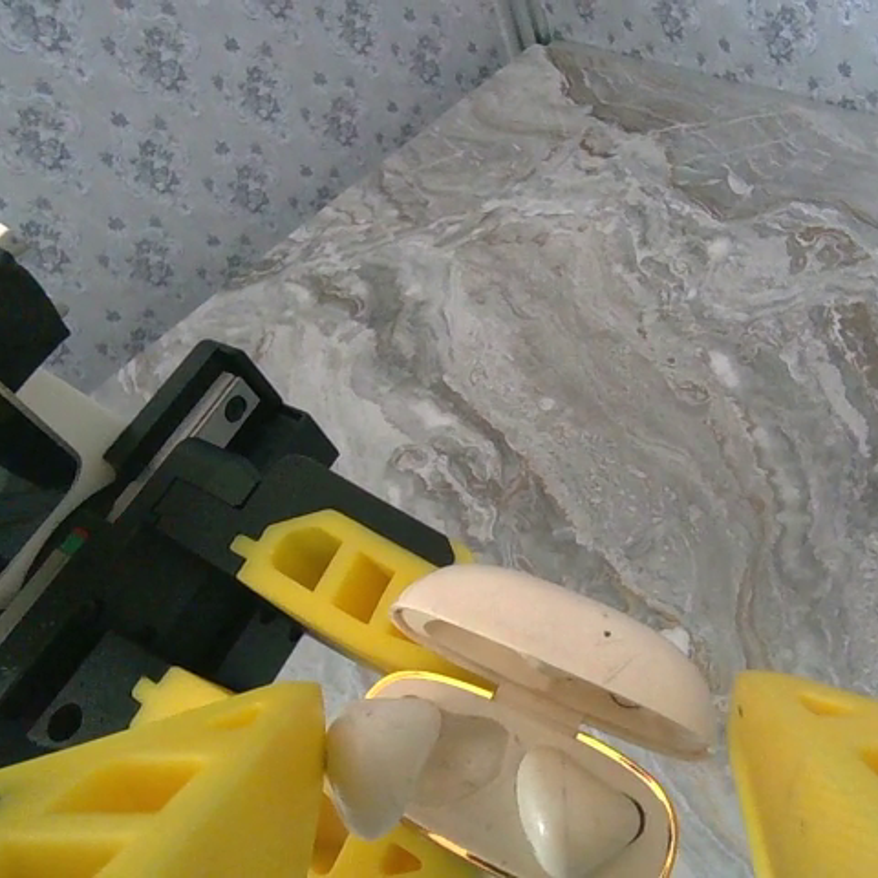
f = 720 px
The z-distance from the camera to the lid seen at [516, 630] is 99mm.
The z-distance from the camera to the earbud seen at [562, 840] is 98mm.
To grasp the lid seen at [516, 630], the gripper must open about 16mm.
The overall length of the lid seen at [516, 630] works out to 46mm.
